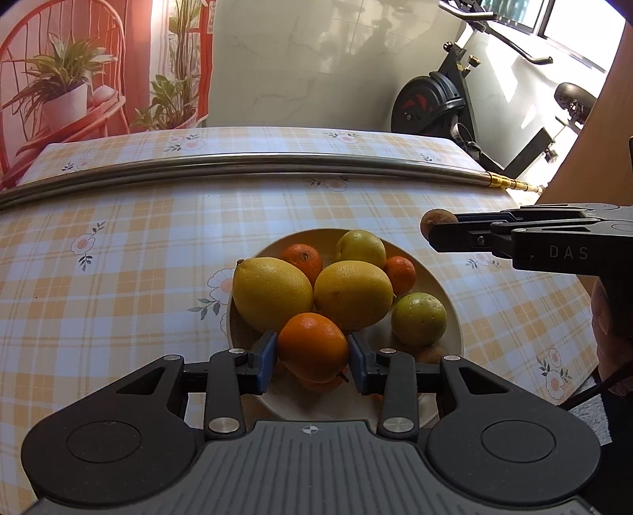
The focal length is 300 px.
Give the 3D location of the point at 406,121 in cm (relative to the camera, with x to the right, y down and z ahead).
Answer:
(46.1, -70.9, 125.8)

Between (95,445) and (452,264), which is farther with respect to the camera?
(452,264)

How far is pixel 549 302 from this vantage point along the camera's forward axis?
32.0 cm

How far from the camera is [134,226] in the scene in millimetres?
275

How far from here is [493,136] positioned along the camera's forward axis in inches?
42.90

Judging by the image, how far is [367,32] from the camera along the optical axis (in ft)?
3.597

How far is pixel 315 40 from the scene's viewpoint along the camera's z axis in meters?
1.086

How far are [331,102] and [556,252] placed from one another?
5.024 ft

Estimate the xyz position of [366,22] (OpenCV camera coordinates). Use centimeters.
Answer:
(26.9, -119.2, 105.2)

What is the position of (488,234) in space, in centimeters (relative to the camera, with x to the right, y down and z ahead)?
(10.3, -2.0, 15.0)

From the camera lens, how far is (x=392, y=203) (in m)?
0.382

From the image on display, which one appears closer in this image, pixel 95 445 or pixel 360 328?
pixel 95 445

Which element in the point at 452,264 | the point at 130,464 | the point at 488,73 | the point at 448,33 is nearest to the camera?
the point at 130,464

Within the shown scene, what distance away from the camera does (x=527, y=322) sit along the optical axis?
11.38 inches

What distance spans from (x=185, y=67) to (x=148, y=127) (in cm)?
26.6

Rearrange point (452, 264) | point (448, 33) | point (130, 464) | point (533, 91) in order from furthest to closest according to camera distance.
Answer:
point (448, 33)
point (533, 91)
point (452, 264)
point (130, 464)

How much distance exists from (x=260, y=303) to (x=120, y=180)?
266 mm

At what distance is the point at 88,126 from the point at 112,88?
0.128 meters

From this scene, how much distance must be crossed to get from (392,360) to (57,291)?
0.958 feet

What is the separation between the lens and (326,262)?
11.11 inches

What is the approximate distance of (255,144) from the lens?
425 millimetres

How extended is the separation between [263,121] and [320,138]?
1.065 meters

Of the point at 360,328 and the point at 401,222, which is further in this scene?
the point at 401,222
